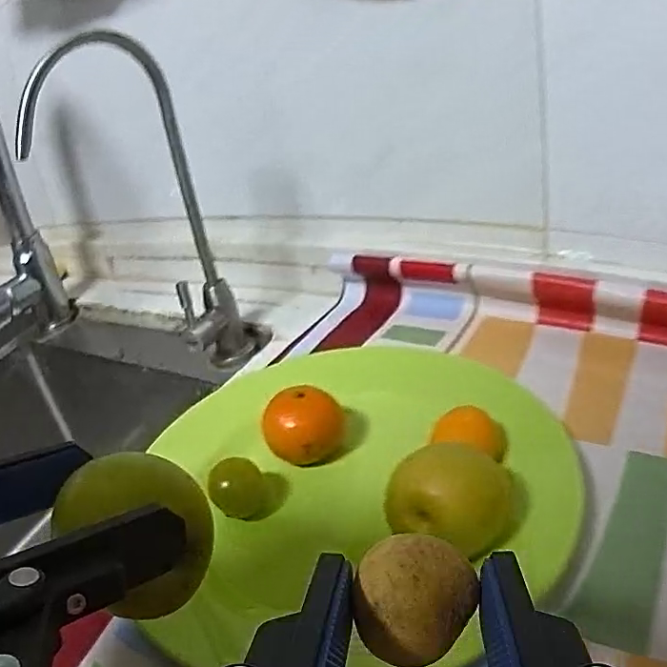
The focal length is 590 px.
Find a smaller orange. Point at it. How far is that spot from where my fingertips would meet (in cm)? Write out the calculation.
Where the fingertips would meet: at (420, 573), depth ~ 12.9 cm
Smaller orange: at (303, 420), depth ~ 28.3 cm
Forward = object depth - fingertip depth = 28.3 - 12.9 = 15.4 cm
Right of the fingertips ~ -5.6 cm
Down from the fingertips ~ -3.2 cm
Straight-line distance = sqrt(forward**2 + right**2 + down**2) = sqrt(15.4**2 + (-5.6)**2 + (-3.2)**2) = 16.7 cm
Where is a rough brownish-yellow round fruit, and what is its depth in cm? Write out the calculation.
Location: (414, 588)
Edge pixels: (373, 653), (445, 542)
Size in the image = sqrt((445 - 373)**2 + (653 - 542)**2) = 132 px
Real size ~ 2.7 cm
Distance = focal length * real size / size in the image = 590 * 2.7 / 132 = 12.1 cm
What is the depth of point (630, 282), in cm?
35.2
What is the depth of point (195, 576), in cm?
15.8
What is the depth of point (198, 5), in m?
0.362
